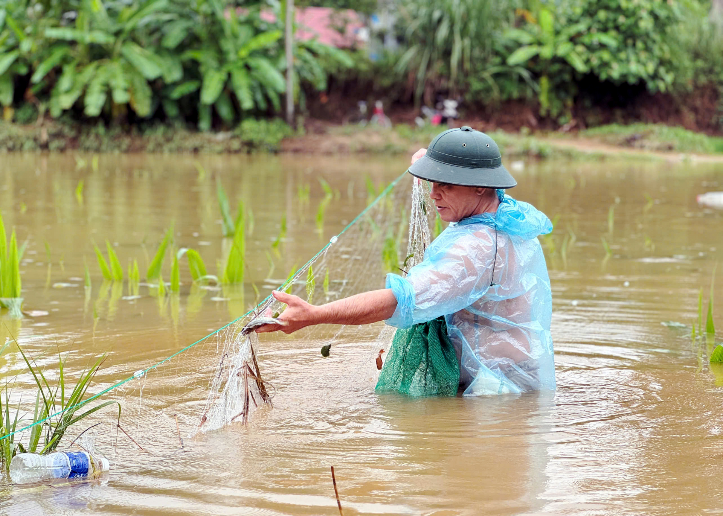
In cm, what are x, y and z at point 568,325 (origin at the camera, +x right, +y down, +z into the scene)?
(110, 36, 896)

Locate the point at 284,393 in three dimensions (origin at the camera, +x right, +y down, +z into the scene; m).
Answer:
(-0.30, 0.53, 6.64)

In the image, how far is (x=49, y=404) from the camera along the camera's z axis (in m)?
5.02

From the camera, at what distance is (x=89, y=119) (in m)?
35.7

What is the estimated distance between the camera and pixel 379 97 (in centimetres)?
4144

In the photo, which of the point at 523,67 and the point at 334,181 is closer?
the point at 334,181

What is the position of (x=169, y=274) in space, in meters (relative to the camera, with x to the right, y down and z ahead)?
(-1.26, 0.11, 11.10)

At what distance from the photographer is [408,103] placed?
136ft

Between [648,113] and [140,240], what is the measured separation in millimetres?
29598

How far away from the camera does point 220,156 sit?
107ft

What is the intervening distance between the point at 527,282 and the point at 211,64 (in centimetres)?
2865

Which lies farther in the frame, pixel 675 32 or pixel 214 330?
pixel 675 32

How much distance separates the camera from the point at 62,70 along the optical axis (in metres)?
36.5

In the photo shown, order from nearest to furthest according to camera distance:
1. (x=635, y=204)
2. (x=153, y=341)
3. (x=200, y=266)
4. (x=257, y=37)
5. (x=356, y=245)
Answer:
(x=153, y=341) < (x=200, y=266) < (x=356, y=245) < (x=635, y=204) < (x=257, y=37)

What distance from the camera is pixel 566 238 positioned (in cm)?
1377

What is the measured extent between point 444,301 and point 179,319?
134 inches

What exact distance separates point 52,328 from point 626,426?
3365 mm

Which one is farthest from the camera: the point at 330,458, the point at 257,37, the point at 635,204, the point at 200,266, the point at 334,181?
the point at 257,37

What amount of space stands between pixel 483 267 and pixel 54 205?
1140 centimetres

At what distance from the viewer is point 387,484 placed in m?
4.84

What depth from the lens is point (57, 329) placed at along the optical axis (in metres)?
8.20

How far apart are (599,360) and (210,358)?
1793 millimetres

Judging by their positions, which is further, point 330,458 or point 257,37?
point 257,37
